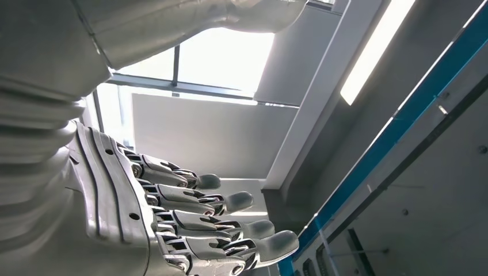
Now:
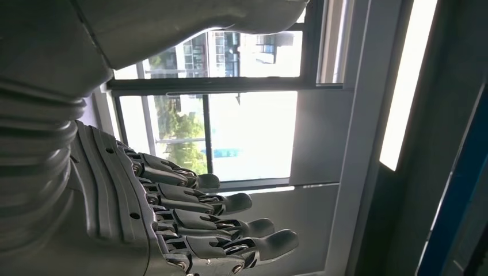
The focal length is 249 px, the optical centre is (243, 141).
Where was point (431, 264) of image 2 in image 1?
[349, 184]
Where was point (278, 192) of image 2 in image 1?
[240, 106]
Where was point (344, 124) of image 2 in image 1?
[319, 51]
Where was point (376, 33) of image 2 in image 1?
out of view
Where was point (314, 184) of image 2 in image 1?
[275, 104]
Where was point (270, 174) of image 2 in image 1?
[236, 86]
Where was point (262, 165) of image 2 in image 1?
[229, 76]
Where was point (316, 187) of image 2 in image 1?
[276, 107]
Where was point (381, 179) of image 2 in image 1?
[336, 111]
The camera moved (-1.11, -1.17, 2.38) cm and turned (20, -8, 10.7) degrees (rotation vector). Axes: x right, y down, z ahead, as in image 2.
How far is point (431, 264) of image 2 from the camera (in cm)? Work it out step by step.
Same point in image 1: (349, 184)
Lens distortion: small
Corrected for the turn = (349, 184) rotated by (-20, 8, -10.7) degrees = (427, 261)
Parallax in x = 427 - 431 = -4 px, too small to triangulate
Depth ≈ 134.4 cm
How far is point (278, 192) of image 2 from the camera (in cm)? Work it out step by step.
Same point in image 1: (240, 106)
Lens distortion: small
Corrected for the turn = (240, 106) rotated by (-20, 8, -10.7) degrees = (277, 191)
Parallax in x = 277 - 278 = -1 px, too small to triangulate
Depth ≈ 252.5 cm
